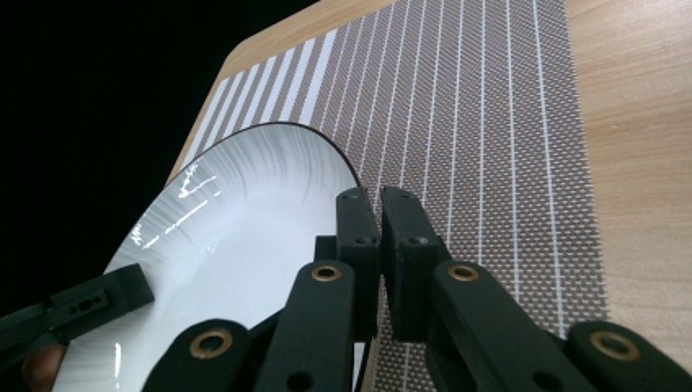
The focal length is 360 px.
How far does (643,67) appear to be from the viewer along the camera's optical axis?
13.5 cm

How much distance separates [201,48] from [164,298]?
104.9 cm

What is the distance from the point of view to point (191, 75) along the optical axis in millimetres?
1053

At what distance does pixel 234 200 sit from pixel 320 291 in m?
0.150

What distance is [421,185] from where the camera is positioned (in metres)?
0.165

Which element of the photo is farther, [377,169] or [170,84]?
[170,84]

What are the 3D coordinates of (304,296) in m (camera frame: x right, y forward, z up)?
(-0.007, 0.064, -0.018)

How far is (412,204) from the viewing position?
96 mm

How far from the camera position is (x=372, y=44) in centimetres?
24.3

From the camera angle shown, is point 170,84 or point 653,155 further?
point 170,84

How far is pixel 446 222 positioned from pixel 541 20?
11.4cm

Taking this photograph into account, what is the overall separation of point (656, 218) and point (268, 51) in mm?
316

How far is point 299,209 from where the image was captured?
0.602ft

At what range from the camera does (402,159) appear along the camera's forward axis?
17.9 centimetres

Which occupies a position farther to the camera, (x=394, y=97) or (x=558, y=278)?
(x=394, y=97)

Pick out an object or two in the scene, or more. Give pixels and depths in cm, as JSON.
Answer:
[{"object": "mat", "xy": [490, 123], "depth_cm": 16.0}]

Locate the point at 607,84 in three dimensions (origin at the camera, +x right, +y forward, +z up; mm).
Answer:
(104, 139, 44)

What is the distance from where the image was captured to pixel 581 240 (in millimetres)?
118
